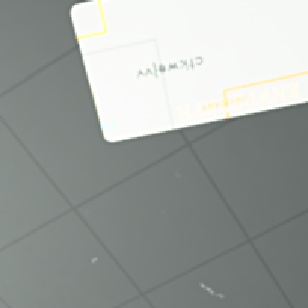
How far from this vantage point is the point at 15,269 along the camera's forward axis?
9.83 inches

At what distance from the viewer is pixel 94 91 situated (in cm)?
21.4

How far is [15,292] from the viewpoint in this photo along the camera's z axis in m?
0.255

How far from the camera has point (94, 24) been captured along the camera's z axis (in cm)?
20.4

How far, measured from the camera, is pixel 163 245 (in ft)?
0.815

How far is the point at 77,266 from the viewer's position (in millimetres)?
251
